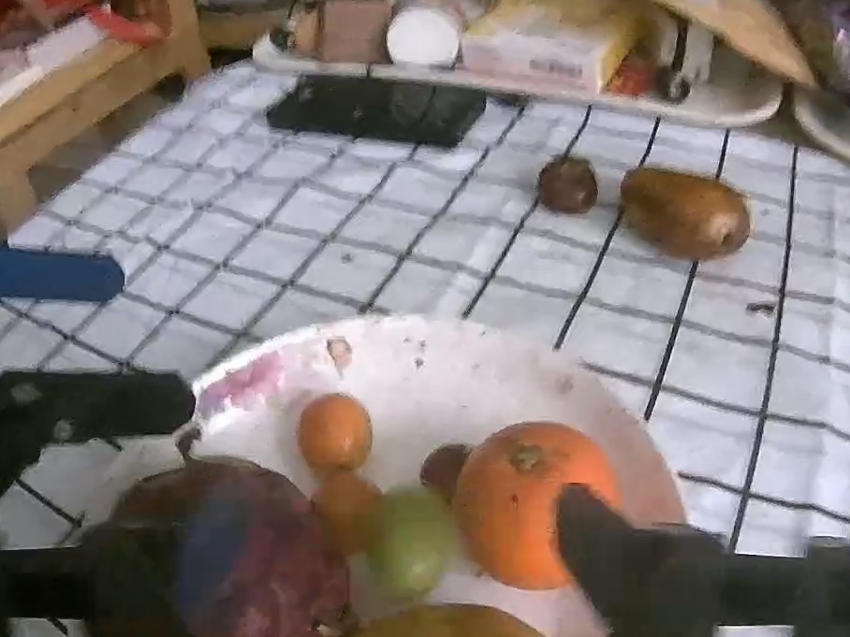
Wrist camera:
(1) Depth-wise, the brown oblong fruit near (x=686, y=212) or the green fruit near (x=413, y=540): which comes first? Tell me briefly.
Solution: the green fruit
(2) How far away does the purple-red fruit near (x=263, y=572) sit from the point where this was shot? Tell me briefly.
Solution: 164 millimeters, roughly.
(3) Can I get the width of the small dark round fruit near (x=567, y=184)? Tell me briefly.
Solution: Just about 33 millimeters.
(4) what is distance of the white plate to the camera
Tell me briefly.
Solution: Somewhere near 274 millimeters.
